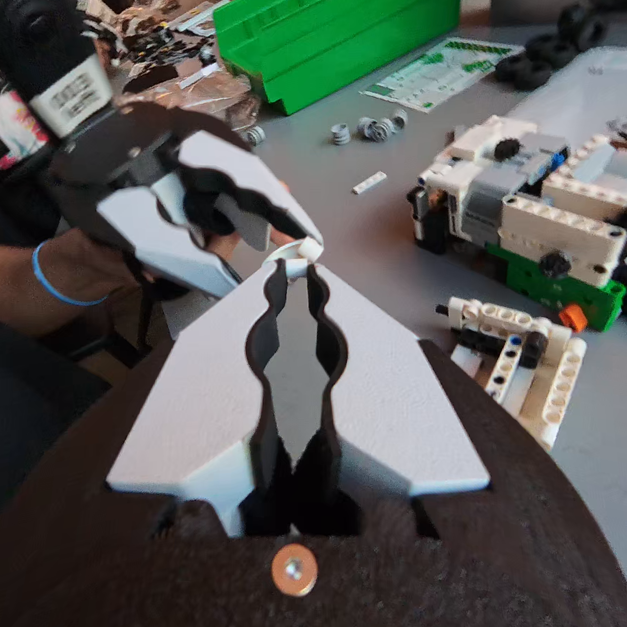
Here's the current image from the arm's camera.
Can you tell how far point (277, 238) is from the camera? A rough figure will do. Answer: I'd say 31cm.
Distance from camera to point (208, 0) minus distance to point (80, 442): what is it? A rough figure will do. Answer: It's 120cm farther away.
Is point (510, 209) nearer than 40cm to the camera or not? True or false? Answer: True.
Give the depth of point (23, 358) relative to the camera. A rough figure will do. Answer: Close to 27cm.
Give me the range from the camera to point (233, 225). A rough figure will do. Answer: That's 23cm.
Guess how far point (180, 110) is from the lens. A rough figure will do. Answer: 22cm, roughly.
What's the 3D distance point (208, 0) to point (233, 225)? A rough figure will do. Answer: Roughly 149cm.
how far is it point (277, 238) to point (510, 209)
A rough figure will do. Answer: The distance is about 17cm.
